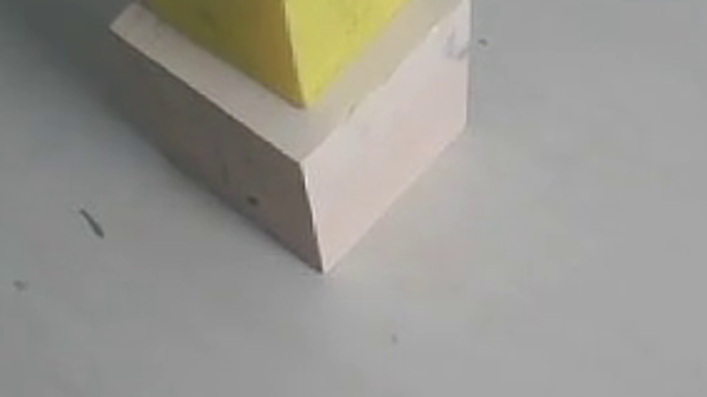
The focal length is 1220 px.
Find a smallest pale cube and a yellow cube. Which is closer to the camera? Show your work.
Smallest pale cube: at (316, 172), depth ≈ 36.9 cm
Yellow cube: at (293, 21), depth ≈ 32.7 cm
Compare the depths: 32.7 < 36.9
Closer: yellow cube
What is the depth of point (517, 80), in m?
0.47
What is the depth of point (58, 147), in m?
0.45
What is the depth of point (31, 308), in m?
0.42
